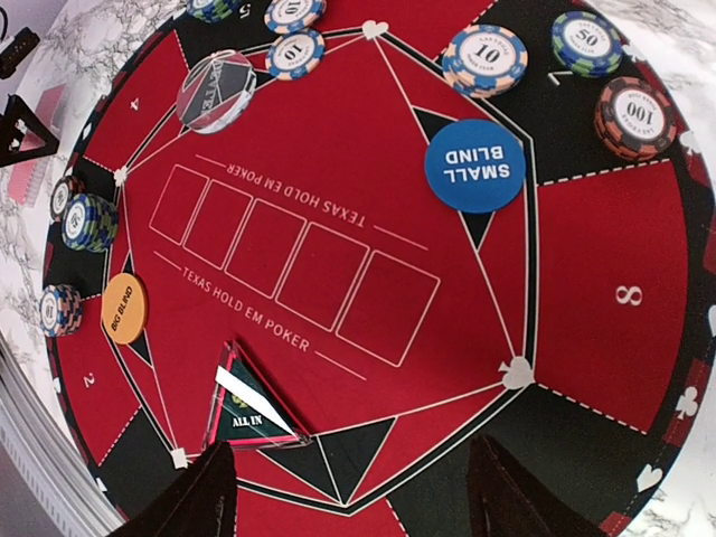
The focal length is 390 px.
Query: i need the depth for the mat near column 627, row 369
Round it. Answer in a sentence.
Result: The camera sees the mat near column 627, row 369 at a depth of 0.14 meters.
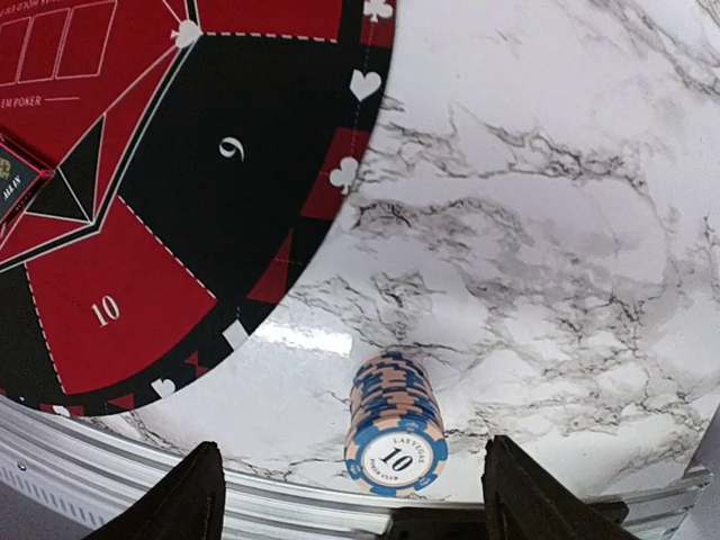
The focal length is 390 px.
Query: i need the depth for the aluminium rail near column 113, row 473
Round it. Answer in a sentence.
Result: The camera sees the aluminium rail near column 113, row 473 at a depth of 0.21 meters.
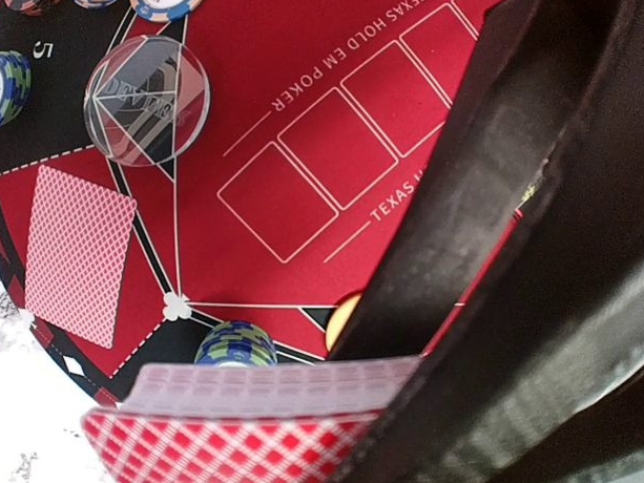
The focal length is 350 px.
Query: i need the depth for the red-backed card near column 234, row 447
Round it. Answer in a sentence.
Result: The camera sees the red-backed card near column 234, row 447 at a depth of 0.03 meters.
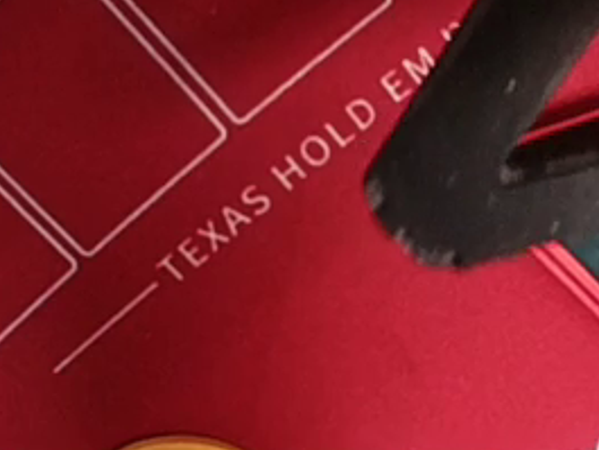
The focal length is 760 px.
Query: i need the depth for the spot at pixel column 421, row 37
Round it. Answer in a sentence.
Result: The camera sees the spot at pixel column 421, row 37 at a depth of 0.13 meters.
